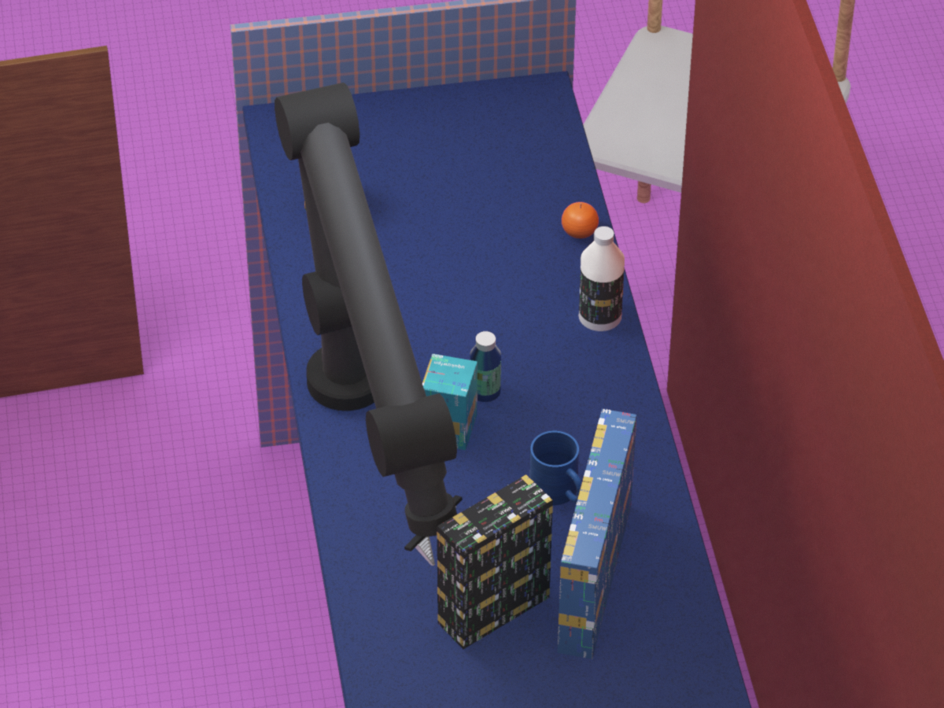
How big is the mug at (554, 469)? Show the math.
Physical size ~ 11.1 cm
Edge pixels: (551, 431), (557, 504)
Size in the image = sqrt((557 - 551)**2 + (504 - 431)**2) = 73 px
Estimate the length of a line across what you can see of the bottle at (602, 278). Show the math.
Physical size ~ 6.6 cm
Edge pixels: (581, 277), (623, 279)
Size in the image = sqrt((623 - 581)**2 + (279 - 277)**2) = 42 px
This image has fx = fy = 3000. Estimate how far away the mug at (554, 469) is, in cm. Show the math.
Distance from the camera = focal length * physical size / size in the image = 3000 * 11.1 / 73 = 456.2 cm
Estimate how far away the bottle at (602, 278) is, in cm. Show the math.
Distance from the camera = focal length * physical size / size in the image = 3000 * 6.6 / 42 = 471.4 cm
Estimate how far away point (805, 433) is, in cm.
470.7
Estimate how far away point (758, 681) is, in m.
5.301
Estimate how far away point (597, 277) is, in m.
4.671
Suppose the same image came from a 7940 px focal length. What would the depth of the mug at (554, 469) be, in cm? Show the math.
Distance from the camera = focal length * physical size / size in the image = 7940 * 11.1 / 73 = 1207.3 cm
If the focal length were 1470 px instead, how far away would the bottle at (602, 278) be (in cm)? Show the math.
Distance from the camera = focal length * physical size / size in the image = 1470 * 6.6 / 42 = 231.0 cm
